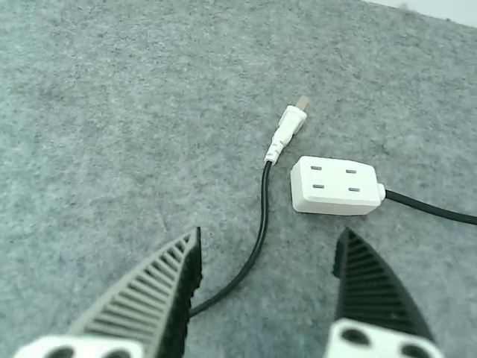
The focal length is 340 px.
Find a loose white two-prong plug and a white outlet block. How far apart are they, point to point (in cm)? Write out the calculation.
Loose white two-prong plug: at (291, 121), depth ~ 20.9 cm
White outlet block: at (335, 184), depth ~ 18.6 cm
Offset across the image ~ 4.4 cm
Depth offset = 20.9 - 18.6 = 2.3 cm
Total distance = sqrt(offset across the image**2 + depth offset**2) = sqrt(4.4**2 + 2.3**2) = 5.0 cm
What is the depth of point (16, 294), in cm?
15.6
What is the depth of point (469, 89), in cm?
27.5
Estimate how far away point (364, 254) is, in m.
0.114
